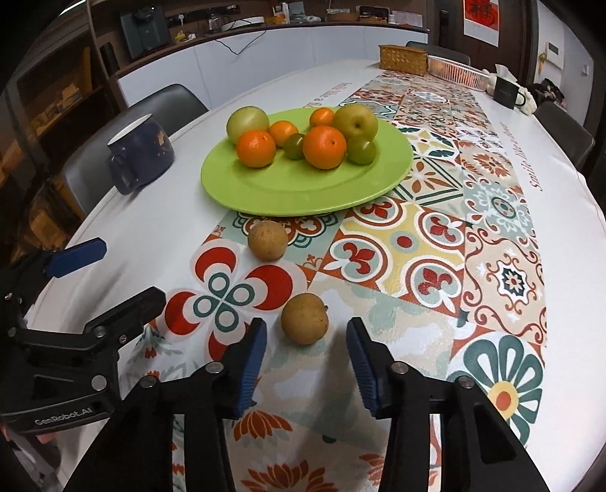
In a list sorted by increasing x-coordinate, would an object exactly at the image centre come after or before the navy mug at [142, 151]? after
Which is nearer the right edge of the frame, the navy mug or the brown fruit at [303, 318]? the brown fruit
With focus locked on the brown fruit at [303, 318], does the navy mug sit in front of the focus or behind the focus? behind the focus
If two balls were rolled at equal speed straight from the camera, one to the brown fruit at [303, 318] and one to the navy mug, which object would be hit first, the navy mug or the brown fruit at [303, 318]? the brown fruit
